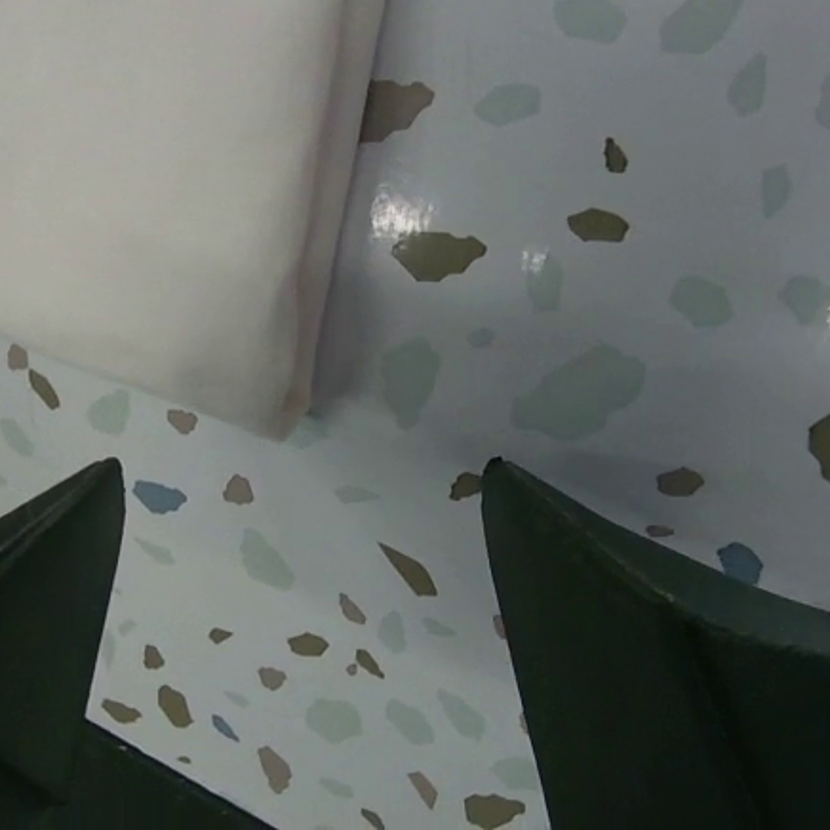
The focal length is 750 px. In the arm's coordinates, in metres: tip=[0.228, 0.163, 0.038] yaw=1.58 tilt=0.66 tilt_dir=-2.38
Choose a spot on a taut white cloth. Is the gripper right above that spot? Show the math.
Taut white cloth: at (75, 126)
Going straight down, the gripper lands at: (366, 414)
Offset right in the image ≈ -0.065 m
Offset up in the image ≈ 0.063 m
Image right, in the arm's axes = (cos(yaw), sin(yaw)) = (cos(1.58), sin(1.58)) = (-0.009, 1.000)
Image up, in the arm's axes = (-sin(yaw), cos(yaw)) = (-1.000, -0.009)
Move = offset right × image right + offset up × image up = -0.065 × (-0.009, 1.000) + 0.063 × (-1.000, -0.009) = (-0.062, -0.066) m
New position = tip + move = (0.228, 0.163) + (-0.062, -0.066) = (0.166, 0.097) m
Length of the move = √((-0.062)² + (-0.066)²) = 0.091 m
Lined up (within 0.02 m)? 0.091 ≥ 0.02, so no
